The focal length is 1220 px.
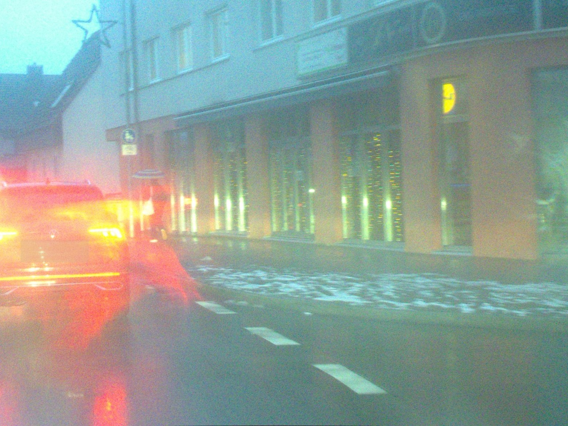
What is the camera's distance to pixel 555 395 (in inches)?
720

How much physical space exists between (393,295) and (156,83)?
22.7 metres

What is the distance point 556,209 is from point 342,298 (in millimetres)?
5663

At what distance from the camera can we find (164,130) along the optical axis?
3370 centimetres

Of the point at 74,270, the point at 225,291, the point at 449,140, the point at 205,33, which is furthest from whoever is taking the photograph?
the point at 205,33

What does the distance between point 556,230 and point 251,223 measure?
12209 millimetres

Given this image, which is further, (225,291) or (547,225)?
(547,225)

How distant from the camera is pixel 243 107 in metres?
28.8

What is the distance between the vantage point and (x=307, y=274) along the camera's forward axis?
57.3 feet

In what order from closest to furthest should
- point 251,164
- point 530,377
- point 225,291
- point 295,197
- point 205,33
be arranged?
point 225,291
point 530,377
point 295,197
point 251,164
point 205,33

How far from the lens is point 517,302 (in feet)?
47.8

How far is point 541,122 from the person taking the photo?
60.8ft

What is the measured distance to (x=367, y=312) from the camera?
1445 cm

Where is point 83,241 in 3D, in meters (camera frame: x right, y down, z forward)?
(-2.20, 0.32, 13.27)

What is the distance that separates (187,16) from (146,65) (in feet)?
13.5

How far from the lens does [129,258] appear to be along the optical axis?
13.4 m

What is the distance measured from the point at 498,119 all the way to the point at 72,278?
8.40m

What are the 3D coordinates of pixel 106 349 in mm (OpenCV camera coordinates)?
(-1939, 1482, 13245)

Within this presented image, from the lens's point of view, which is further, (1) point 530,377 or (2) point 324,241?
(2) point 324,241

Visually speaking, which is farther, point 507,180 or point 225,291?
point 507,180

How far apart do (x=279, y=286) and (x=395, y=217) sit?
6.45 metres

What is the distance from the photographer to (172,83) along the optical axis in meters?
34.9

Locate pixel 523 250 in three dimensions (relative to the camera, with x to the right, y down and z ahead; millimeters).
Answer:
(3672, 571, 18741)
